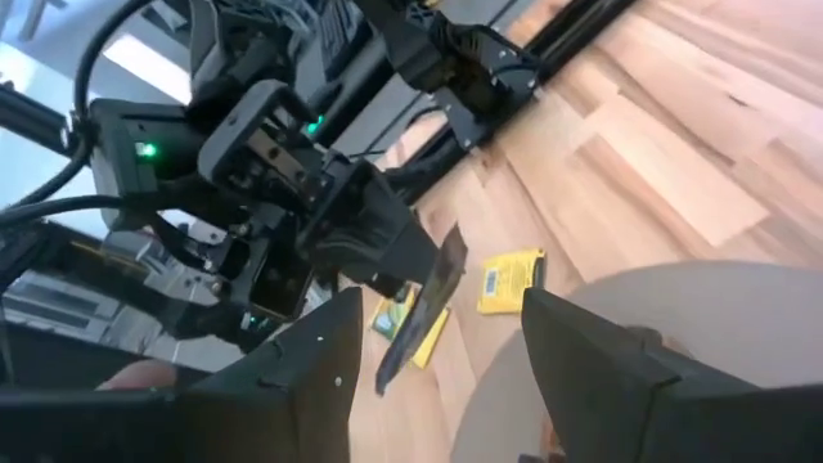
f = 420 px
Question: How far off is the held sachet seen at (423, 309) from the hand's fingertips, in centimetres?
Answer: 8.9 cm

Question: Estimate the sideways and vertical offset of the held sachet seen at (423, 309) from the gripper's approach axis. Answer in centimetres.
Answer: left 0.3 cm and down 4.6 cm

